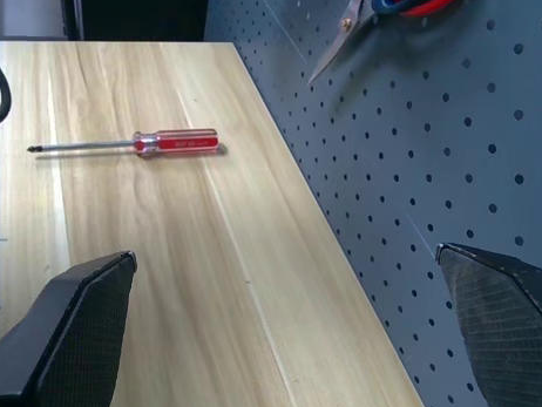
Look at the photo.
how far between the point at [212, 343] and the red-handled screwdriver at pixel [141, 144]
Approx. 212 millimetres
Please identify which of the point at [112, 203] and the point at [486, 298] is nearest the camera.
The point at [486, 298]
camera to the red-handled screwdriver at pixel [141, 144] distance pls
Approx. 449 millimetres
Give an estimate of the distance between the point at [141, 305] and the point at [367, 134].
Approx. 221 millimetres
What distance is the point at [224, 351] from the camera at?
Approx. 337 millimetres
